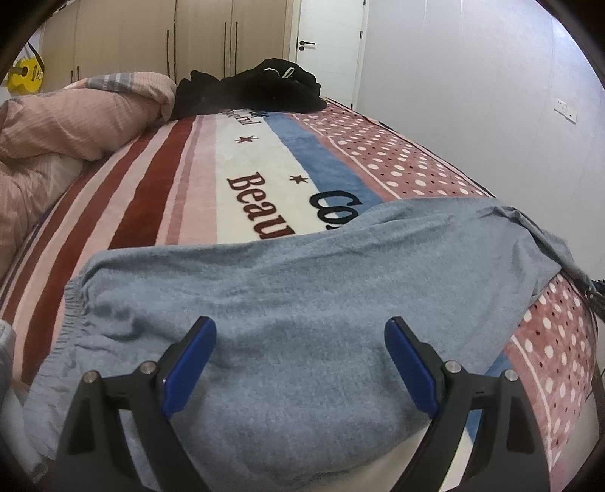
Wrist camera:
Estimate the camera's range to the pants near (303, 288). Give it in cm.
16.6
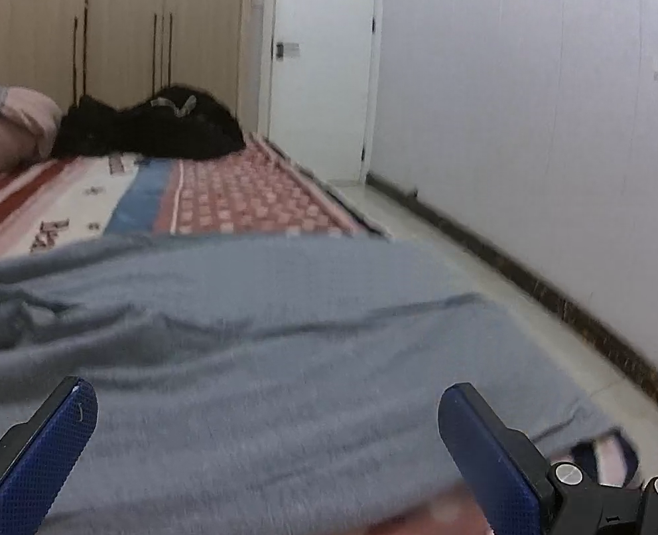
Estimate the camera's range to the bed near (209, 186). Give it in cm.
78.2
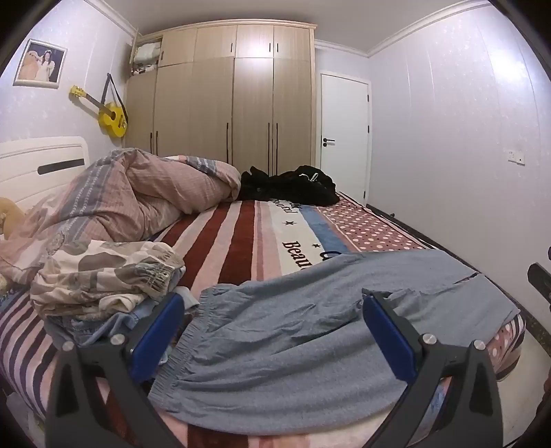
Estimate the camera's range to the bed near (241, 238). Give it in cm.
70.9
